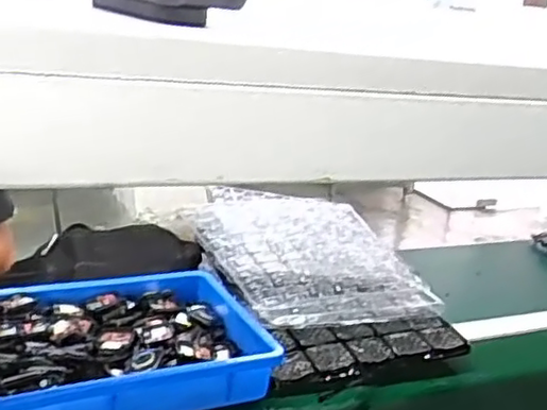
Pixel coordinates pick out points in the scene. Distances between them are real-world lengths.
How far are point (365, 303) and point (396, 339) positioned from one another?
0.226 ft

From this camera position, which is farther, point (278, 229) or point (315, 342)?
point (278, 229)

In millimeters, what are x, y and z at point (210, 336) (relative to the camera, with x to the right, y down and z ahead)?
(-74, 156, 814)

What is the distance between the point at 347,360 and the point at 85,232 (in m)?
0.386

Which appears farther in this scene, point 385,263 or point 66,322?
point 385,263

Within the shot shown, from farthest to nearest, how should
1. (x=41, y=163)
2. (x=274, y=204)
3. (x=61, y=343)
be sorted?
(x=41, y=163)
(x=274, y=204)
(x=61, y=343)

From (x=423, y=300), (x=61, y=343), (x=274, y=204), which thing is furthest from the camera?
(x=274, y=204)

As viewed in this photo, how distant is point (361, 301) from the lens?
91.1cm

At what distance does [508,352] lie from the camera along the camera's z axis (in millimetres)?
1539

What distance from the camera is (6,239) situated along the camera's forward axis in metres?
1.118

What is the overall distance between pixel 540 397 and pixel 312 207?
49.5cm

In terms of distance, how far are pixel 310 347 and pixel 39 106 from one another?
0.805 m

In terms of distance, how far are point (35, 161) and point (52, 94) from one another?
13.5cm

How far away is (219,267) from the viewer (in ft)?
3.048

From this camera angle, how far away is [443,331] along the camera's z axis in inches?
34.91

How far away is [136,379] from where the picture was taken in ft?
2.253

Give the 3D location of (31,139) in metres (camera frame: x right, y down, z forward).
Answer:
(-0.465, -0.123, 1.374)

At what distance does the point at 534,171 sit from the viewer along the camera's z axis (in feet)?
3.712

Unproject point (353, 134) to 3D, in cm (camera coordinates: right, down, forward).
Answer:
(17.1, -15.0, 148.9)

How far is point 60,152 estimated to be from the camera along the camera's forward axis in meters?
1.399

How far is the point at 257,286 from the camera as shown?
2.695ft

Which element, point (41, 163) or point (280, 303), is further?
point (41, 163)

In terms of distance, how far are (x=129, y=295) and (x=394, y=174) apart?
0.773 m
